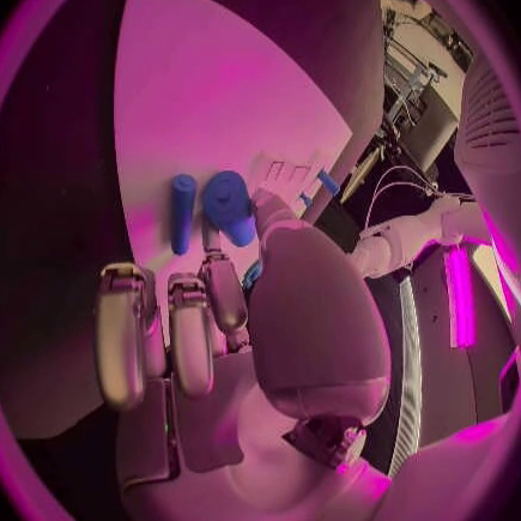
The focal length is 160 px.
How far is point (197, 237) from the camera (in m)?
0.143
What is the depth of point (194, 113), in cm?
6.8
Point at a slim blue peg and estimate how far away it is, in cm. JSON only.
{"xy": [182, 211], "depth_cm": 8.9}
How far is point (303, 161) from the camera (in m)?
0.193
